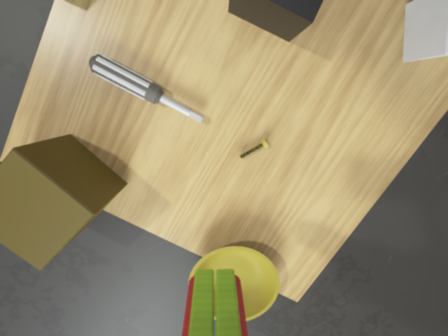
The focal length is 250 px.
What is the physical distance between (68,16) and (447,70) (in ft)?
0.90

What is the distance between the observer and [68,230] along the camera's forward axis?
5.97 inches

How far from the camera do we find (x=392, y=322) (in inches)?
9.76

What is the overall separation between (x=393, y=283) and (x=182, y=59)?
0.893ft

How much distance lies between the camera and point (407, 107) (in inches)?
7.53

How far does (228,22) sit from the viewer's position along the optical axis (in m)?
0.17

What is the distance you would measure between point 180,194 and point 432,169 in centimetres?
20.9

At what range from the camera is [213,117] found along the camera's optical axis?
19.1 cm

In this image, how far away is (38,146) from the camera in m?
0.15

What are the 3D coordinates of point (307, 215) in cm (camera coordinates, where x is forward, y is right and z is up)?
(21.4, 7.2, -4.1)

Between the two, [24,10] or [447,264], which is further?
[447,264]

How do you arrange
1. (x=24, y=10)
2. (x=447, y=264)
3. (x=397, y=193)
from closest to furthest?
(x=24, y=10), (x=397, y=193), (x=447, y=264)

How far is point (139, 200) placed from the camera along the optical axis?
0.21 metres

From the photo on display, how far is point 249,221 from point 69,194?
0.14 m

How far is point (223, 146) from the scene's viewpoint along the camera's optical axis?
19.7cm

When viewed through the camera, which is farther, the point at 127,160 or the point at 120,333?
the point at 120,333

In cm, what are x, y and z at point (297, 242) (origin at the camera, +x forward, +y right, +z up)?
(22.1, 6.5, -6.6)
